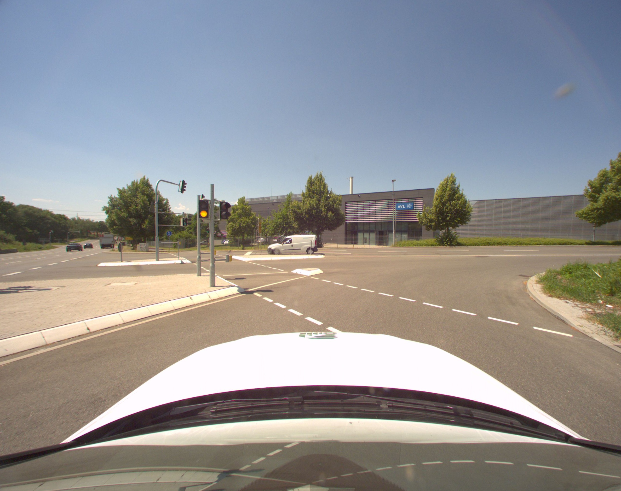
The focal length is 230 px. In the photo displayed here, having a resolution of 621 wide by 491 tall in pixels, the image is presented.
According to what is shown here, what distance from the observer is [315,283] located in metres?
8.66

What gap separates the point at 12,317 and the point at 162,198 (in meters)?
38.6

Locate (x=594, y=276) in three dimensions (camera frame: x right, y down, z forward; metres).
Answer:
(10.47, 1.18, 8.69)

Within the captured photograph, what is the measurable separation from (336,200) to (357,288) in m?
23.1

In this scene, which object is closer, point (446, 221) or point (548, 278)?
point (548, 278)

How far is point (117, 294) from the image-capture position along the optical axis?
20.5 feet

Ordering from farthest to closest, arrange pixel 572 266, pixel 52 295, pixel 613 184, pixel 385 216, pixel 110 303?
pixel 385 216 > pixel 613 184 > pixel 572 266 > pixel 52 295 > pixel 110 303

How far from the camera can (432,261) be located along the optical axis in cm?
1583

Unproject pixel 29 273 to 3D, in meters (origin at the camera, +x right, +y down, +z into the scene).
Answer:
(-14.42, 1.49, 11.76)

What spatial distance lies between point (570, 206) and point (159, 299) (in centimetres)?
5532

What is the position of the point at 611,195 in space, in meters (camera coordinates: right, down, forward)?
(29.40, -4.81, 23.07)

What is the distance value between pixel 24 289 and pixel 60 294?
1943 millimetres

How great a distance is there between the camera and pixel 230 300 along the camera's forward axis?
20.8 ft

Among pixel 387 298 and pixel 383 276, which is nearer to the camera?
pixel 387 298

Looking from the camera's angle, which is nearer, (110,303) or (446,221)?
(110,303)

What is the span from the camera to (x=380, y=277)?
33.0ft

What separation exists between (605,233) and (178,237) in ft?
250

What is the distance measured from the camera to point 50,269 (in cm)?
1338

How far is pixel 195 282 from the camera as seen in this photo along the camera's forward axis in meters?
8.16

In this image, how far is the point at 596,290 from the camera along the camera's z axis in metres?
7.18

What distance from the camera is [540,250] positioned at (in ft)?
69.9

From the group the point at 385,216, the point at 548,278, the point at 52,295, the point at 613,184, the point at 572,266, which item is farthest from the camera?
the point at 385,216

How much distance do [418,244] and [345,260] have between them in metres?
19.7
